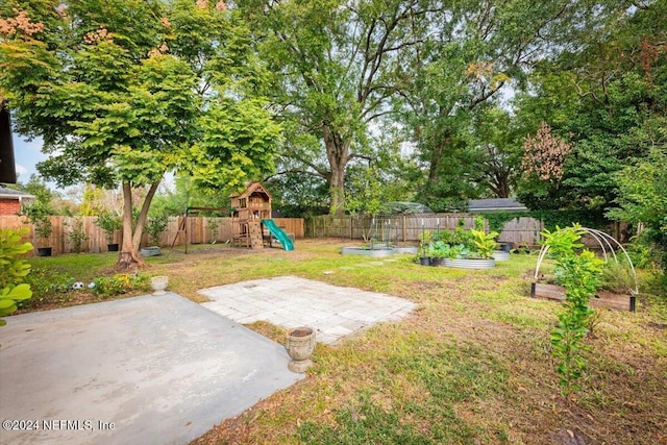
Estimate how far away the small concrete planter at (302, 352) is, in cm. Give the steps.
Edge pixels: (300, 327), (300, 373)
Actual span ≈ 39.3 cm
Span in pixels = 373 − 327 = 46 px
Focal length ≈ 270 px
Depth = focal length × actual span / span in pixels = 270 × 39.3 / 46 = 230.7 cm
